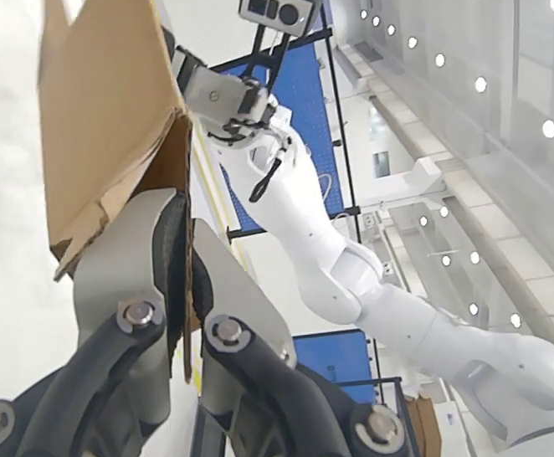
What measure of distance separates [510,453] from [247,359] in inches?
21.66

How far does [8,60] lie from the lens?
1.143ft

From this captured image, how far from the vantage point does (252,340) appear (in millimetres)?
85

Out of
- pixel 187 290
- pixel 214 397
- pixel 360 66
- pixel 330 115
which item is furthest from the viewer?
pixel 360 66

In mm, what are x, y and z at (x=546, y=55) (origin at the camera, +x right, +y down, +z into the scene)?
(2754, -1781, 4595)

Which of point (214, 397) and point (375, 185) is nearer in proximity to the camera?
point (214, 397)

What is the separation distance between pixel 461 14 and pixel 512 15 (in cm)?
90.8

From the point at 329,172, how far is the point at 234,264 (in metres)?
3.17

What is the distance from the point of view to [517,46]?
489.5 centimetres

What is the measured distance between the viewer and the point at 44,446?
0.191 feet

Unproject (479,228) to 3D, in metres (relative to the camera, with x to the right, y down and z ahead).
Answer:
(2.548, -0.008, 5.682)

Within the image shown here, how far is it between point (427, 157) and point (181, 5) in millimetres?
4591

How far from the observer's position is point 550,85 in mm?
4667

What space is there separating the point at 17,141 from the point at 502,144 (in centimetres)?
614.8

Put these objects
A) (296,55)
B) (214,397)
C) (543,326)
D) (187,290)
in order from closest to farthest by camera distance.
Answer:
(214,397) → (187,290) → (296,55) → (543,326)

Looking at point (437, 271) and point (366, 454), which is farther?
point (437, 271)

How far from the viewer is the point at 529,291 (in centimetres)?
504.4

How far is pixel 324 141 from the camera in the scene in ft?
10.13

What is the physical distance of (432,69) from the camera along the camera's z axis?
253.31 inches

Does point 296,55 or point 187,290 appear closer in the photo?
point 187,290

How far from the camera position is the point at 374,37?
718.1cm

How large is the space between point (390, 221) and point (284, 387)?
6730 mm

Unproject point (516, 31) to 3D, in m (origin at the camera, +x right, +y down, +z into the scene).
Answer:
(2.606, -2.157, 4.831)
